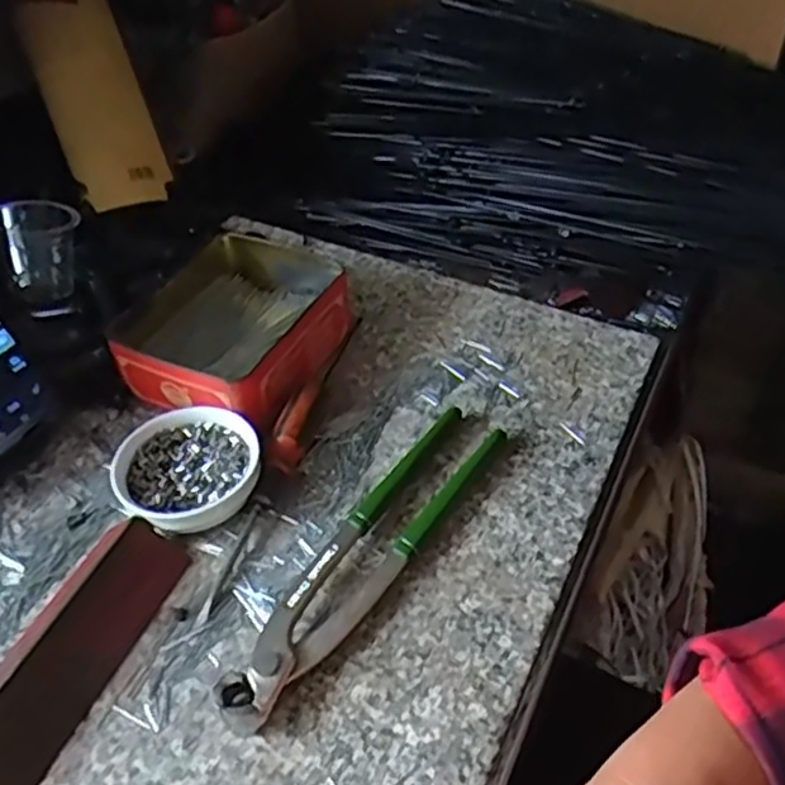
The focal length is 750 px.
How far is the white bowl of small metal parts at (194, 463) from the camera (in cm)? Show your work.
Opposite edges: (109, 469), (261, 469)
Real size across the view ≈ 8.0 cm
Size in pixels = 261 - 109 = 152 px
Distance from the camera = focal length * real size / size in pixels = 750 * 8.0 / 152 = 39.5 cm
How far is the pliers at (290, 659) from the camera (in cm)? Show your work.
Opposite edges: (494, 428), (245, 737)
Real size across the view ≈ 20.0 cm
Size in pixels = sqrt((494 - 245)^2 + (737 - 428)^2) = 397 px
Distance from the camera = focal length * real size / size in pixels = 750 * 20.0 / 397 = 37.8 cm
